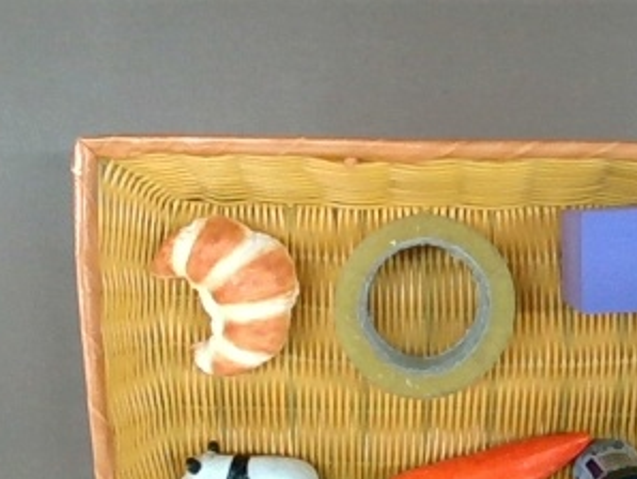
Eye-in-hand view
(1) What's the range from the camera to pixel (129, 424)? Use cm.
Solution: around 53 cm
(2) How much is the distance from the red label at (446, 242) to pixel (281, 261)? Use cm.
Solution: not in this picture
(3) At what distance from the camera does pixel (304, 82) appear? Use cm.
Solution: around 56 cm
